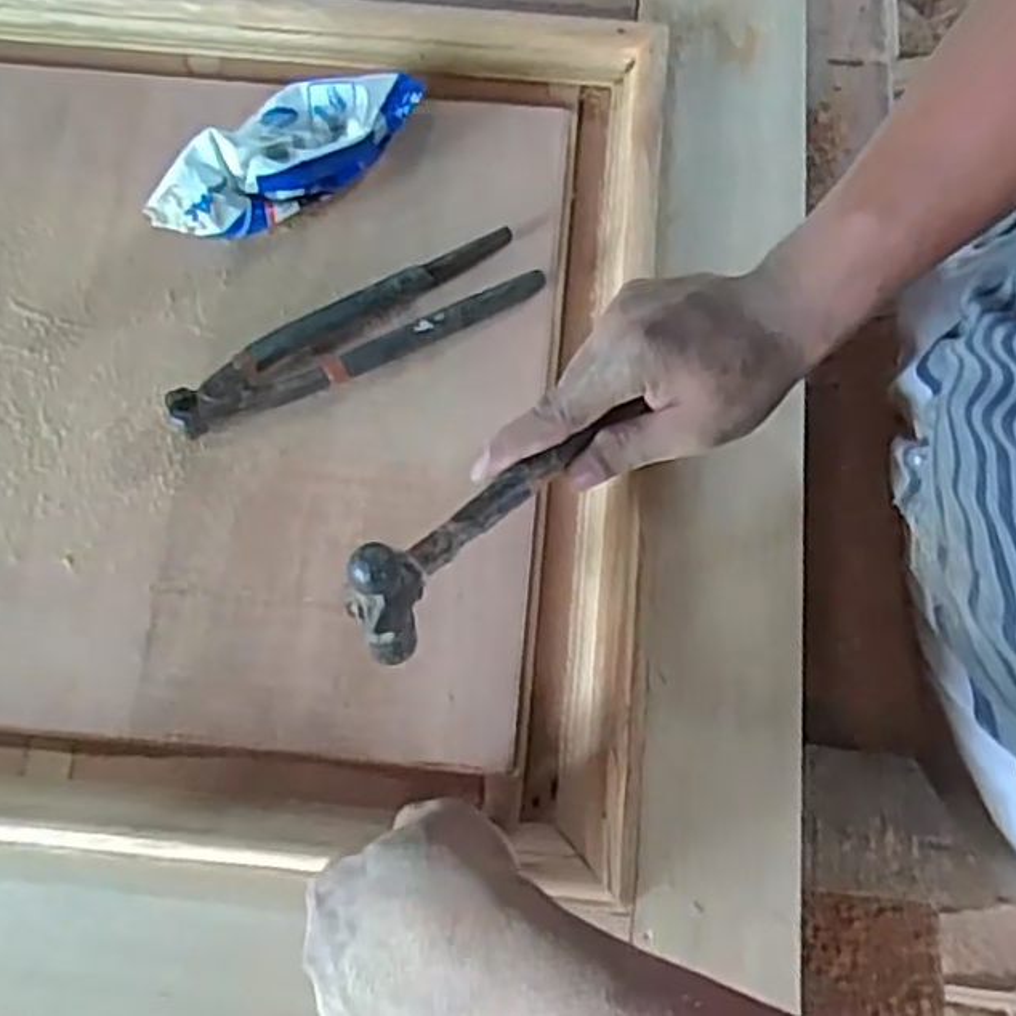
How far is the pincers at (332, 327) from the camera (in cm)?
56.1
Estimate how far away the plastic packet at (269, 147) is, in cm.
58.1
